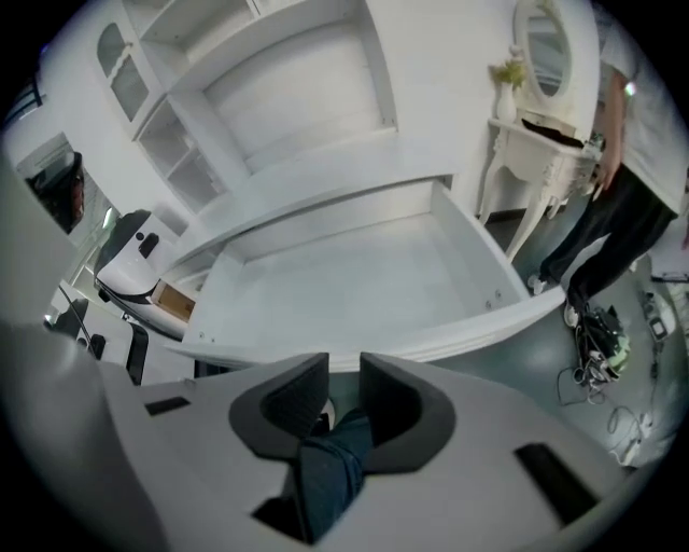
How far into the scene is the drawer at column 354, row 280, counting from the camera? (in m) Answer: About 0.307 meters from the camera.
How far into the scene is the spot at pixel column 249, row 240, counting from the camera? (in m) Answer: About 0.391 meters from the camera.
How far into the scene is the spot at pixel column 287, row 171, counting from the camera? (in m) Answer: About 0.459 meters from the camera.
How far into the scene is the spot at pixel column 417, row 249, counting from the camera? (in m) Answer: About 0.306 meters from the camera.
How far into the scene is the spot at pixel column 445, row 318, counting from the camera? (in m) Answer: About 0.221 meters from the camera.
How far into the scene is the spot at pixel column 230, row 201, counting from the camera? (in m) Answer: About 0.500 meters from the camera.
